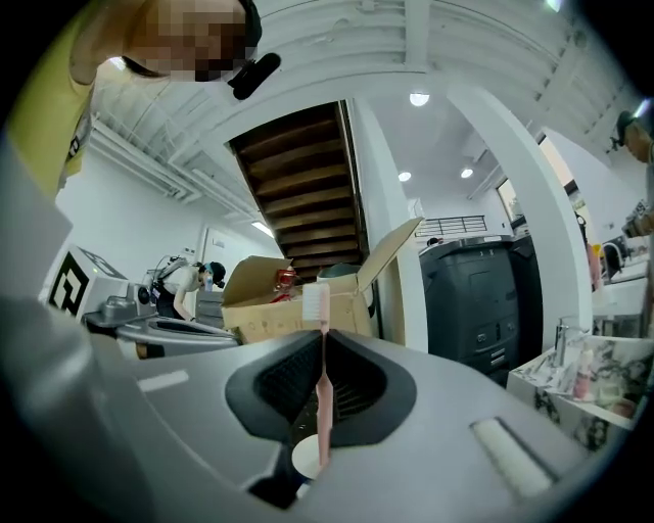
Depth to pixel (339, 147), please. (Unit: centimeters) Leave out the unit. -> 136.9
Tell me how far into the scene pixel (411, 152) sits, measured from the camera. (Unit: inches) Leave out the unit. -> 148.2
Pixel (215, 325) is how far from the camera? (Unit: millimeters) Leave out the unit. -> 777
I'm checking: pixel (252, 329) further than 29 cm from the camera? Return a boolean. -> True
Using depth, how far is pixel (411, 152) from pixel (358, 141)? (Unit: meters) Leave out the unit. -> 3.752
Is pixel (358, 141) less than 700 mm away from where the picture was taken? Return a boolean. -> False
